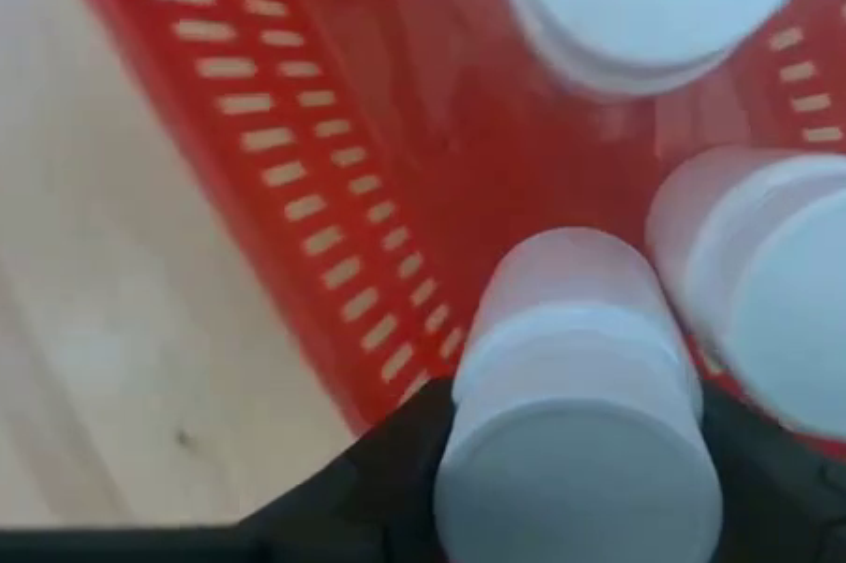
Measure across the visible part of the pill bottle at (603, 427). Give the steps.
Physical size ≈ 2.8 cm
Endpoints: (453, 427), (699, 427)
Size in pixels = 699 - 453 = 246 px
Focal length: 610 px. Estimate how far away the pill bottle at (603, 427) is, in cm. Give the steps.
Distance = focal length × physical size / size in pixels = 610 × 2.8 / 246 = 6.9 cm
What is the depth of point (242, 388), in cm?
16.7
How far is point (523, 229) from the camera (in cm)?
14.5
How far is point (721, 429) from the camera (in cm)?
8.0
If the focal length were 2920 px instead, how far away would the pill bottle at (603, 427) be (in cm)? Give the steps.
Distance = focal length × physical size / size in pixels = 2920 × 2.8 / 246 = 33.2 cm
